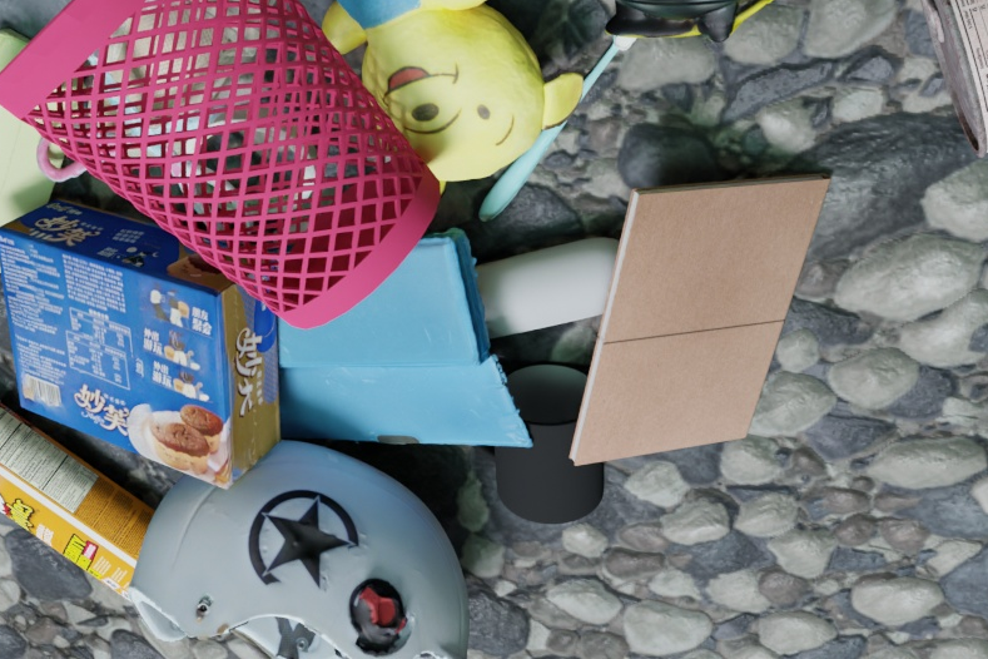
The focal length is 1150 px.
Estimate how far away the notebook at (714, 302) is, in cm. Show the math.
Endpoints: (827, 178), (578, 465)
True size ≈ 24.9 cm
Size in the image = √((827 - 578)² + (465 - 178)²) = 380 px
Distance from the camera = focal length · true size / size in the image = 1150 · 24.9 / 380 = 75.4 cm
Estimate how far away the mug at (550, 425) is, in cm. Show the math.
Endpoints: (547, 363), (547, 524)
True size ≈ 11.8 cm
Size in the image = 524 - 363 = 161 px
Distance from the camera = focal length · true size / size in the image = 1150 · 11.8 / 161 = 84.3 cm
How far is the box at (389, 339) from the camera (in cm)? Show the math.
Endpoints: (280, 430), (528, 430)
True size ≈ 17.3 cm
Size in the image = 528 - 280 = 248 px
Distance from the camera = focal length · true size / size in the image = 1150 · 17.3 / 248 = 80.2 cm
